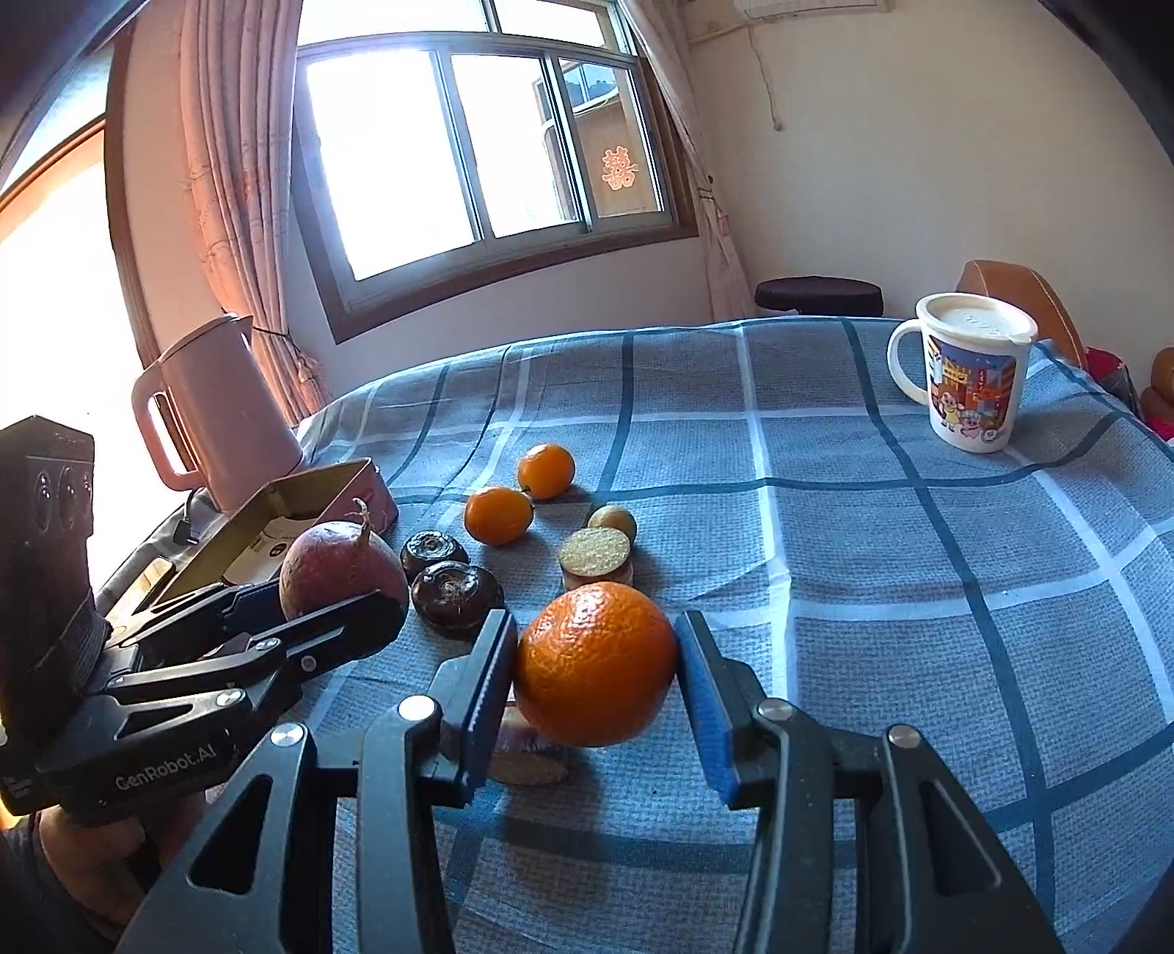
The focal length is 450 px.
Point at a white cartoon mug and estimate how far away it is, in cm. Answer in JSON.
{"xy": [968, 385], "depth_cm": 21.5}
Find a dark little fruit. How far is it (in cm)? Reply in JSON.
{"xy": [454, 597], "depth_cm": 20.2}
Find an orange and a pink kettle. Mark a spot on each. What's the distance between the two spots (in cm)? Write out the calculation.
Orange: pixel (596, 657), depth ≈ 10.0 cm
Pink kettle: pixel (238, 439), depth ≈ 40.3 cm
Offset across the image ≈ 42.8 cm
Depth offset = 40.3 − 10.0 = 30.3 cm
Total distance = √(offset across the image² + depth offset²) = √(42.8² + 30.3²) = 52.4 cm
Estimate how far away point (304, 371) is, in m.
0.932
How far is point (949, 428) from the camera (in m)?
0.251
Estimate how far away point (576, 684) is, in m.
0.098
